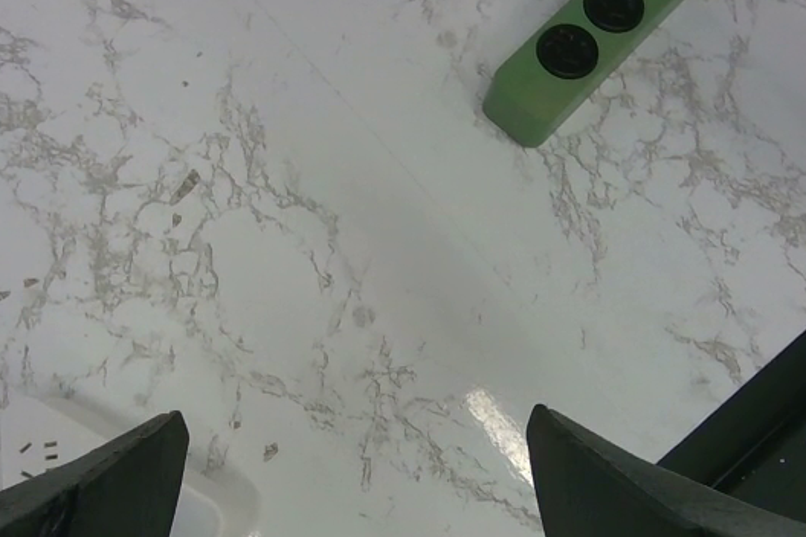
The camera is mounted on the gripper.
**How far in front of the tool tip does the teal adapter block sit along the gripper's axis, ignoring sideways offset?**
11.7 in

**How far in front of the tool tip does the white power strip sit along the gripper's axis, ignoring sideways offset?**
3.0 in

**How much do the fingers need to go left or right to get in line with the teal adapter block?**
Right by 5.8 in

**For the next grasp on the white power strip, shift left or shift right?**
Left

